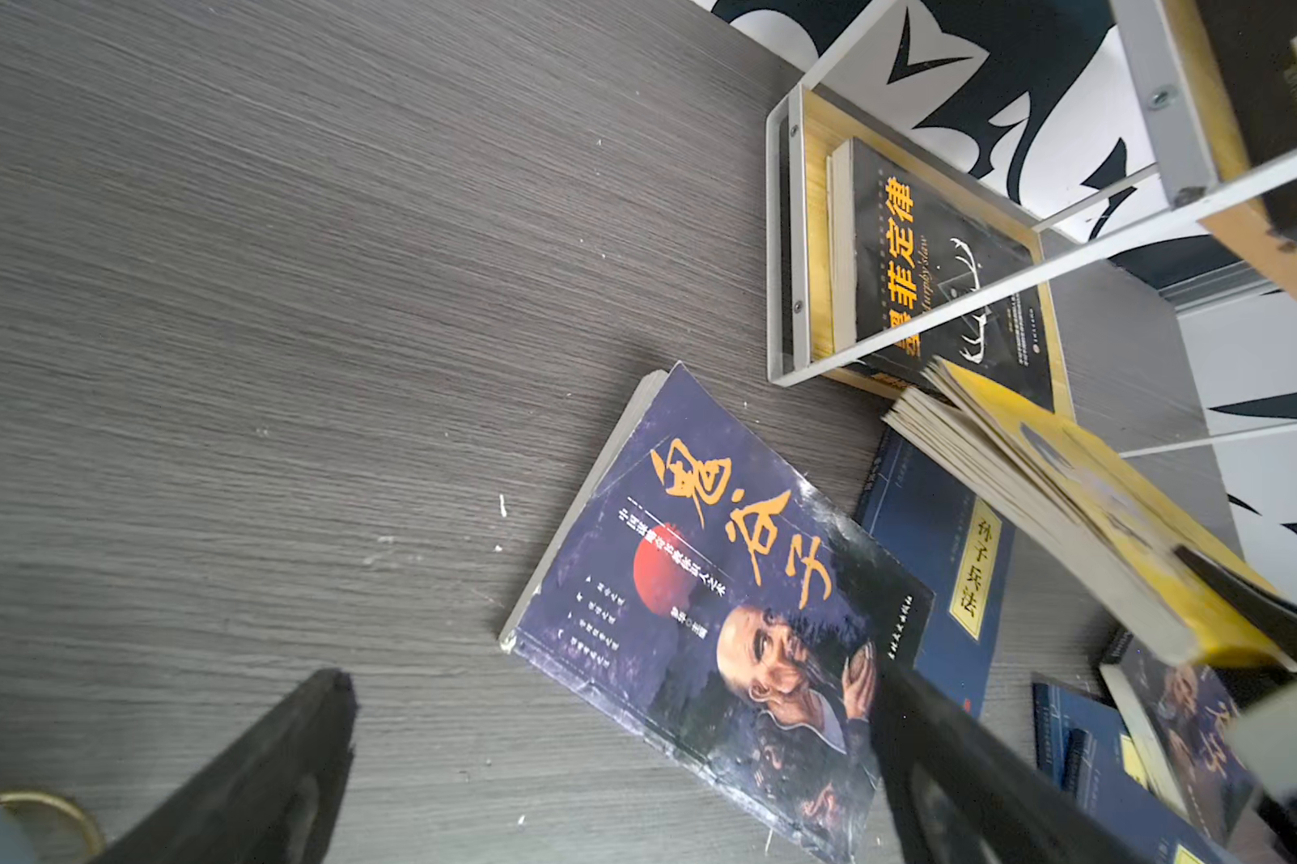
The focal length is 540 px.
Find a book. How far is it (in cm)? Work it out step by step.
Position in the image: (711, 607)
Opposite edges: (659, 750), (826, 500)
Apparent size = sqrt((826 - 659)^2 + (750 - 500)^2) = 301 px
Actual size ≈ 14.9 cm
Depth = focal length * actual size / apparent size = 540 * 14.9 / 301 = 26.7 cm
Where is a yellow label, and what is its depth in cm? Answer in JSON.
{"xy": [970, 594], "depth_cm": 37.0}
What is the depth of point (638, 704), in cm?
24.5
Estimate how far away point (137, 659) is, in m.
0.184
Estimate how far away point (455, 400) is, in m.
0.257
